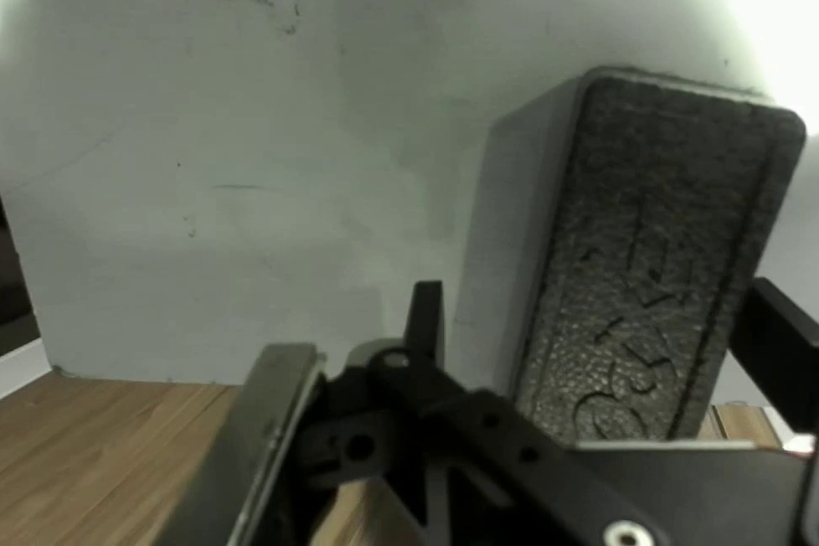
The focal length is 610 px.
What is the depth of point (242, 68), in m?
0.183
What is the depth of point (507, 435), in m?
0.089
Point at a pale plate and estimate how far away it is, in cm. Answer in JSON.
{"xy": [282, 136], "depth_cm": 18.6}
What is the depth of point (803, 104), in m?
0.158
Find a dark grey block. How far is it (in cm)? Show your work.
Pixel: (660, 219)
Opposite edges: (547, 242), (744, 292)
Apparent size = √((744 - 547)² + (292 - 242)²) = 203 px
Physical size ≈ 4.9 cm
Distance from the camera = focal length · physical size / apparent size = 610 · 4.9 / 203 = 14.7 cm
